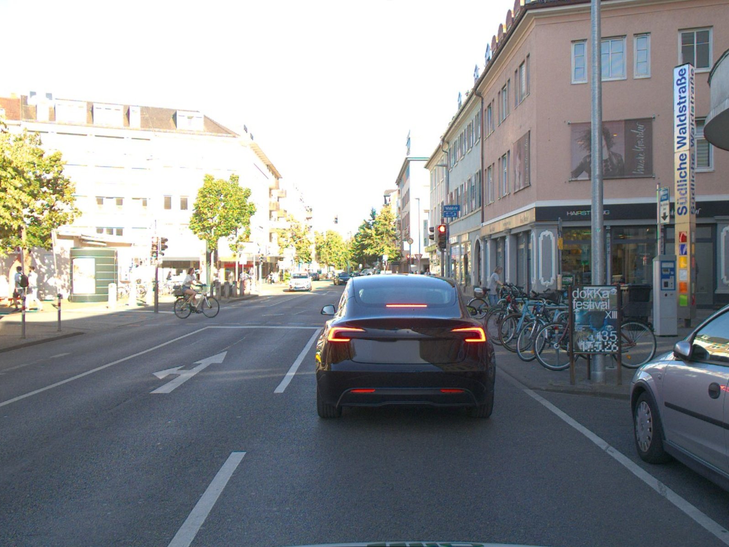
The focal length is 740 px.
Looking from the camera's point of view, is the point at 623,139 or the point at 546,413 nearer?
the point at 546,413

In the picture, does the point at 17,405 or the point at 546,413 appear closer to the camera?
the point at 546,413

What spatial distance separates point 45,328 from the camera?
2157 cm

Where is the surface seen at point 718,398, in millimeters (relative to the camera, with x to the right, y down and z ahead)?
(2317, 781, 4751)

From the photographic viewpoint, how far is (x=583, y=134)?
27807mm

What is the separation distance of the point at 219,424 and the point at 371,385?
1.64m

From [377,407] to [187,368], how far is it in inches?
210

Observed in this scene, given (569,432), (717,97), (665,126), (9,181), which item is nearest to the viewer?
(569,432)

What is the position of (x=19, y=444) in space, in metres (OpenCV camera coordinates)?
(-3.11, 1.47, 6.75)

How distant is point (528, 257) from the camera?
3121 cm

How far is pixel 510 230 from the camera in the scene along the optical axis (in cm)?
3336

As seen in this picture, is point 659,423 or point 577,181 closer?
point 659,423

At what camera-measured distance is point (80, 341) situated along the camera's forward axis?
1798 centimetres

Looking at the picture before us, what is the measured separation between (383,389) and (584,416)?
235 centimetres

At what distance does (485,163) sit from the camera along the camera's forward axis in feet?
131

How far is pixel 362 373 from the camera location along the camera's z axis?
6.85 meters

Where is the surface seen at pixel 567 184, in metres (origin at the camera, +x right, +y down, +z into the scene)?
(7.80, -3.27, 28.03)

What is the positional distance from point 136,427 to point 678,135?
15.6 metres

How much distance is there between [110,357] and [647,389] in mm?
10425

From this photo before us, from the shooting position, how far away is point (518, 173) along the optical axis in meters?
31.6

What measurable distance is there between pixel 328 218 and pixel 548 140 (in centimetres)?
3888

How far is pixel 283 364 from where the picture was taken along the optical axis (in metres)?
12.1

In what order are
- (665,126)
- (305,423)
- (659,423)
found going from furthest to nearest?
(665,126), (305,423), (659,423)
